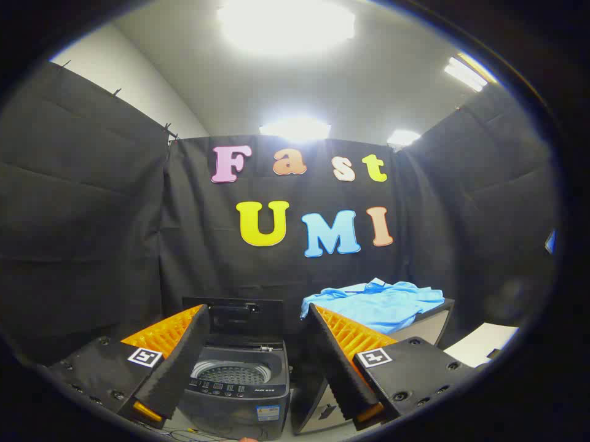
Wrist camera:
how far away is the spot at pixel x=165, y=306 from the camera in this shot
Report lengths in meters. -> Close to 0.841 meters.
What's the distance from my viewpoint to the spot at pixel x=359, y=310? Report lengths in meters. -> That's 0.442 meters.
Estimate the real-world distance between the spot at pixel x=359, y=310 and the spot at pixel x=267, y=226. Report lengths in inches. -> Somewhere around 33.0 inches.
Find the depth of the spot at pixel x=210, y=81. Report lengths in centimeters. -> I'd estimate 165.7 centimeters.
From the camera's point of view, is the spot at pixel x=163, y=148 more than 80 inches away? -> Nope
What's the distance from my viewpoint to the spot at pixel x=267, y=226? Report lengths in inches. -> Roughly 46.5 inches.
